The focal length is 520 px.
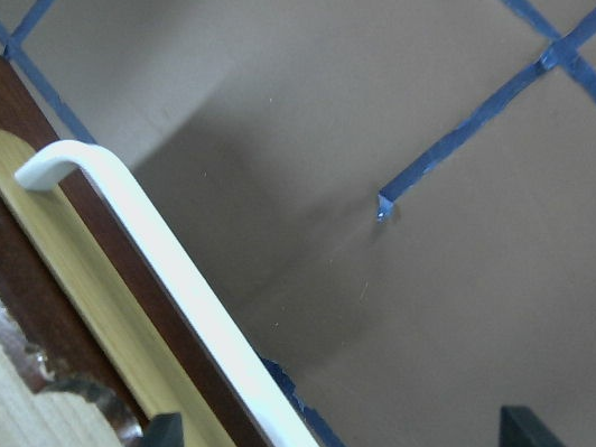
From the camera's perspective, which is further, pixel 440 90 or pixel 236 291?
pixel 236 291

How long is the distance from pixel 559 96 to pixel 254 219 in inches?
7.10

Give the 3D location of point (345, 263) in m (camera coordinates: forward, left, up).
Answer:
(0.307, -0.028, -0.024)

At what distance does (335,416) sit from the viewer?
0.32 meters

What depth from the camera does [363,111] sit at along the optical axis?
0.30 metres

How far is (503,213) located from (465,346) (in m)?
0.08

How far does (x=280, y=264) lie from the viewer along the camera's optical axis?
0.32 metres

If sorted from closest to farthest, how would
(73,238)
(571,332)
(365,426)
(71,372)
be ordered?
(71,372)
(73,238)
(571,332)
(365,426)

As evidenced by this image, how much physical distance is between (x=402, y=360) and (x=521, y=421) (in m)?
0.17

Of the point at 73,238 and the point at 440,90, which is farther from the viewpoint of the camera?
the point at 440,90

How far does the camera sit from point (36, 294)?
0.516 feet

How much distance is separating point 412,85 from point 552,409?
194 mm

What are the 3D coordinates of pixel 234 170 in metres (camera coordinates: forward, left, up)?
(0.320, 0.039, 0.032)

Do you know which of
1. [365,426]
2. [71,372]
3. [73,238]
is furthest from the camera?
[365,426]

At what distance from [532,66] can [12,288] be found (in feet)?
0.85

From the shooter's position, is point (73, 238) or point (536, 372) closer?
point (73, 238)

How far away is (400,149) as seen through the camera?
0.961 ft

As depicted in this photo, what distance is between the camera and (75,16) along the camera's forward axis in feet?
1.12

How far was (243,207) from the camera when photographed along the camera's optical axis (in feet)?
1.05

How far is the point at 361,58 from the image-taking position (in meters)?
0.29

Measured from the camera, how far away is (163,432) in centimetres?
13.1

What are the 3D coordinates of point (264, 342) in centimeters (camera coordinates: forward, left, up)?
(32.5, 2.1, -7.4)

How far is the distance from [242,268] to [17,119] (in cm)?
15.8
